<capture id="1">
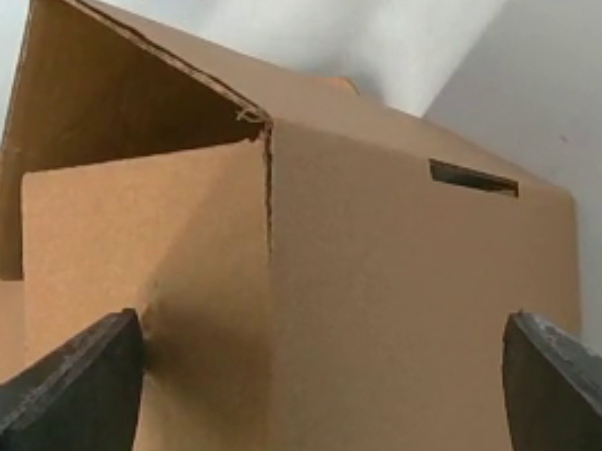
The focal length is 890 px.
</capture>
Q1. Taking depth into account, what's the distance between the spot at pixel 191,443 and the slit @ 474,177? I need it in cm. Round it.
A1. 11 cm

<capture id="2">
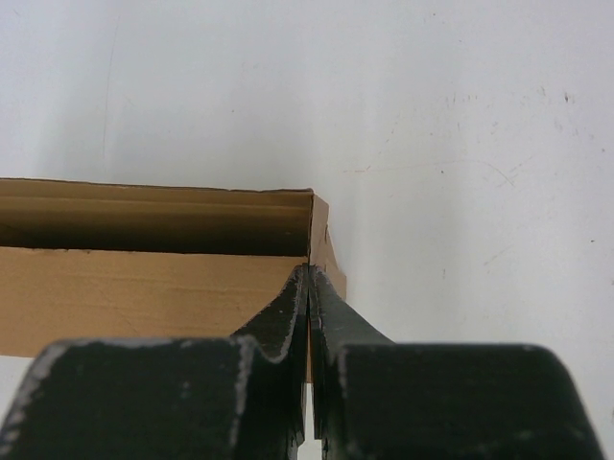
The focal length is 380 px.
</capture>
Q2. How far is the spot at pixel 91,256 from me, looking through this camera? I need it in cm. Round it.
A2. 20 cm

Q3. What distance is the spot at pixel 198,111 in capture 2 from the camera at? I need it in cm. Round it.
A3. 41 cm

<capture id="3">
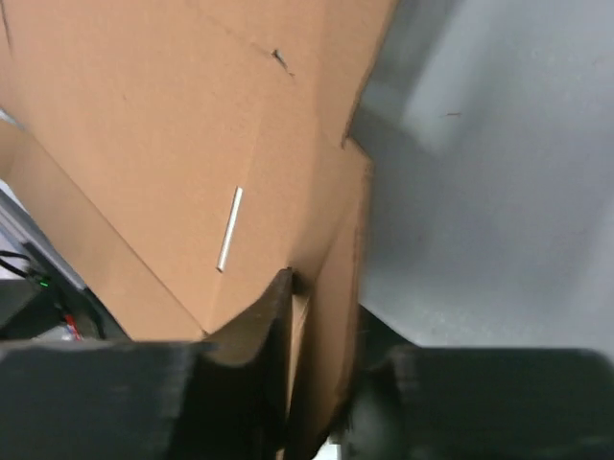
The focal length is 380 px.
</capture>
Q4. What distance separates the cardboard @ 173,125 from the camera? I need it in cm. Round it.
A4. 20 cm

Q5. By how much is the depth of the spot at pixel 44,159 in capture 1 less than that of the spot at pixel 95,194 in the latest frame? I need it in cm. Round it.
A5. 11 cm

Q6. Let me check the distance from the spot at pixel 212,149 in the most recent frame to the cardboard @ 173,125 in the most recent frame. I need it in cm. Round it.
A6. 3 cm

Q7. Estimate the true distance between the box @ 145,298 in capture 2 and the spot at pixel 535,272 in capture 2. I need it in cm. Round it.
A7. 32 cm

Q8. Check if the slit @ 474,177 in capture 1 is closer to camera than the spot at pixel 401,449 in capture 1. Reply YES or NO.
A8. NO

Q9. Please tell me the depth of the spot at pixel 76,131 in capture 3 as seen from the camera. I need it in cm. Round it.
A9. 28 cm

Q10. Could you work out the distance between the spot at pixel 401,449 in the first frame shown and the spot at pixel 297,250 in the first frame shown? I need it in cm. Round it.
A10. 5 cm

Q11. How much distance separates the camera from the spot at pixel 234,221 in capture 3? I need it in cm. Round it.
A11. 19 cm

